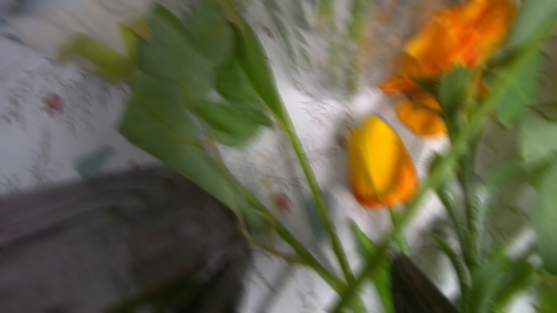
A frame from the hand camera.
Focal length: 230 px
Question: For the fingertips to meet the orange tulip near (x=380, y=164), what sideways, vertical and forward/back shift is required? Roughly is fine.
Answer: 34mm right / 27mm up / 32mm forward

